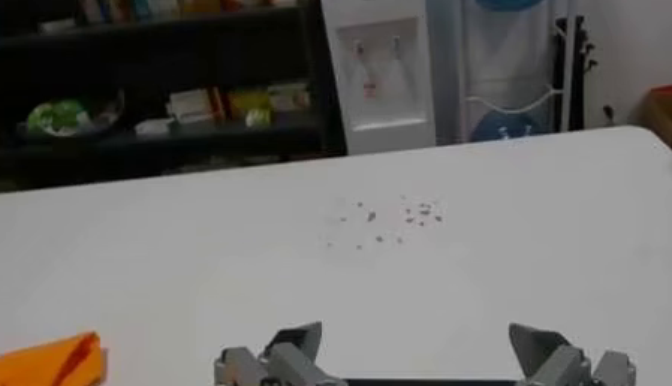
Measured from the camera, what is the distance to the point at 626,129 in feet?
1.882

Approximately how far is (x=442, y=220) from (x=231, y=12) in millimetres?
1341

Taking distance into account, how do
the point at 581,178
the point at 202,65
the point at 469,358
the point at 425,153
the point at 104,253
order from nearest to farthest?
the point at 469,358
the point at 581,178
the point at 104,253
the point at 425,153
the point at 202,65

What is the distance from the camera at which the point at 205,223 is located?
1.852 ft

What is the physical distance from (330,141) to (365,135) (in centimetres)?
22.8

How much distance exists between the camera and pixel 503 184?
519 millimetres

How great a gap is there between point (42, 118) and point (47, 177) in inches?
17.33

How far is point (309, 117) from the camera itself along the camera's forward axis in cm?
177.9

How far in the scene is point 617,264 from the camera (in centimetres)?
38.1

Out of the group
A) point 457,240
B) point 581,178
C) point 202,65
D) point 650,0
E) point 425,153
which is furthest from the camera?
point 202,65

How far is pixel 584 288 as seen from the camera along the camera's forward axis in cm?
36.6

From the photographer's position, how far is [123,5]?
71.85 inches

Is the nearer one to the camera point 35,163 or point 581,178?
point 581,178

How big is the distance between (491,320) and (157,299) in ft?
0.966

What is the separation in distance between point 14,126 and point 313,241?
1951 mm

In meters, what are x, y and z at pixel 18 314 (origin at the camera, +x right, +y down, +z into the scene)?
(-0.289, 0.113, 0.482)

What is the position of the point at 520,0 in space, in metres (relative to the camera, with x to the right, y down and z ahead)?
(0.506, -0.527, 1.334)

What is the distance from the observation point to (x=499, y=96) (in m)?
1.854

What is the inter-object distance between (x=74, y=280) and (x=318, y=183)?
0.269m

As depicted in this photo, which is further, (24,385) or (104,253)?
(104,253)

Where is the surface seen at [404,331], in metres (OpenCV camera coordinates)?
(0.052, 0.104, 0.366)

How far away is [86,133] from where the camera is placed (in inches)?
74.09
